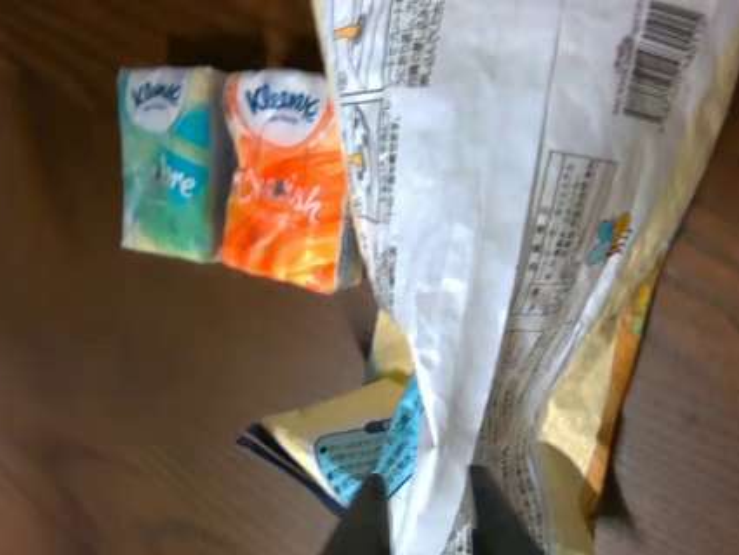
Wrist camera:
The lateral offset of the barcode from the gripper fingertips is 2.3 inches right.
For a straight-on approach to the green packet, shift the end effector 3.5 inches left and 1.6 inches up.
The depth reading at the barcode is 5.0 inches.
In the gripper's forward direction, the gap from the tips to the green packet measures 5.7 inches.
